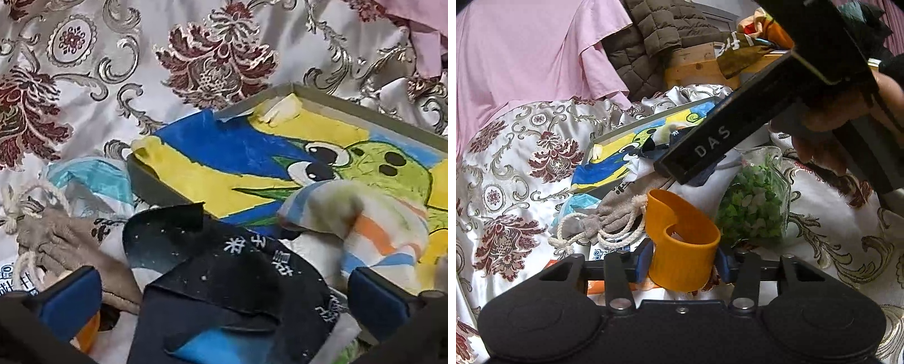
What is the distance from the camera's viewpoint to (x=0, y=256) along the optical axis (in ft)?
0.769

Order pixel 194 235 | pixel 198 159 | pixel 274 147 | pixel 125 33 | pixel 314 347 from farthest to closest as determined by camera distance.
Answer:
pixel 125 33, pixel 274 147, pixel 198 159, pixel 194 235, pixel 314 347

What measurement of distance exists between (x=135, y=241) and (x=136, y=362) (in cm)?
5.0

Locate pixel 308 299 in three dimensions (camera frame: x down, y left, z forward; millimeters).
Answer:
(46, -33, 152)

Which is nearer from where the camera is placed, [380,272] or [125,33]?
[380,272]

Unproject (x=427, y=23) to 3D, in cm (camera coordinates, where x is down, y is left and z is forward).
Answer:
(-26.0, -33.6, 57.3)

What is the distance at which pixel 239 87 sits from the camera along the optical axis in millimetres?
523

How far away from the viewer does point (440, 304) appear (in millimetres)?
83

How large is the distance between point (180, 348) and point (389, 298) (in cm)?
7.2

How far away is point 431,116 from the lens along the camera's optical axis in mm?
509

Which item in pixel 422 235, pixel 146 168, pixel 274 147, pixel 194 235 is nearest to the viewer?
pixel 194 235

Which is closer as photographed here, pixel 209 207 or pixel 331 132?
pixel 209 207

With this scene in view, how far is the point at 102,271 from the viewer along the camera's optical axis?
0.641 feet

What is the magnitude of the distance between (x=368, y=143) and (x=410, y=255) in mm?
230

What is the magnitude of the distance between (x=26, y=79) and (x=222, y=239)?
0.342 metres

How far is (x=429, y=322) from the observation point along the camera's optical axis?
0.246 feet

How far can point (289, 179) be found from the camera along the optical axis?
1.201 ft

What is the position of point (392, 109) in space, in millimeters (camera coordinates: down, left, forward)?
(-92, -214, 482)

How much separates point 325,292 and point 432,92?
50.1 cm

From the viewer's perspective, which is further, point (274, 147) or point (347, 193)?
point (274, 147)

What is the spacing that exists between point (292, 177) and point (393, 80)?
0.929 feet

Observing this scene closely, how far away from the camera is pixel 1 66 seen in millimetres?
423

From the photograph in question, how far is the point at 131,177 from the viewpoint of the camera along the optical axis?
1.015 ft
